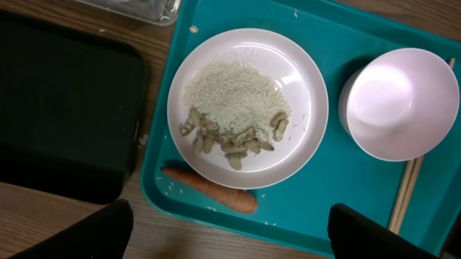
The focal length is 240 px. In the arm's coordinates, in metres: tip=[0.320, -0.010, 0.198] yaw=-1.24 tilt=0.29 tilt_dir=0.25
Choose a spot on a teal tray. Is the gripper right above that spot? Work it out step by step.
Teal tray: pixel (344, 36)
Spot straight below the gripper: (226, 132)
Error right in the image ~ 0.139 m
Error up in the image ~ 0.114 m
Image right, in the arm's axes = (cos(yaw), sin(yaw)) = (cos(-1.24), sin(-1.24)) = (0.325, -0.946)
Image up, in the arm's axes = (-sin(yaw), cos(yaw)) = (0.946, 0.325)
Move = error right * image right + error up * image up = 0.139 * (0.325, -0.946) + 0.114 * (0.946, 0.325) = (0.153, -0.094) m
Target = tip + move = (0.320, -0.010) + (0.153, -0.094) = (0.473, -0.104) m
Length of the move = sqrt(0.153**2 + (-0.094)**2) = 0.180 m
Lined up (within 0.02 m)? 0.180 >= 0.02, so no
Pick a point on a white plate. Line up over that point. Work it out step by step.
White plate: pixel (256, 47)
Spot straight below the gripper: (226, 132)
Error right in the image ~ 0.034 m
Error up in the image ~ 0.099 m
Image right, in the arm's axes = (cos(yaw), sin(yaw)) = (cos(-1.24), sin(-1.24)) = (0.325, -0.946)
Image up, in the arm's axes = (-sin(yaw), cos(yaw)) = (0.946, 0.325)
Move = error right * image right + error up * image up = 0.034 * (0.325, -0.946) + 0.099 * (0.946, 0.325) = (0.105, 0.000) m
Target = tip + move = (0.320, -0.010) + (0.105, 0.000) = (0.425, -0.010) m
Length of the move = sqrt(0.105**2 + 0.000**2) = 0.105 m
Lined up already (within 0.02 m)? 0.105 >= 0.02, so no
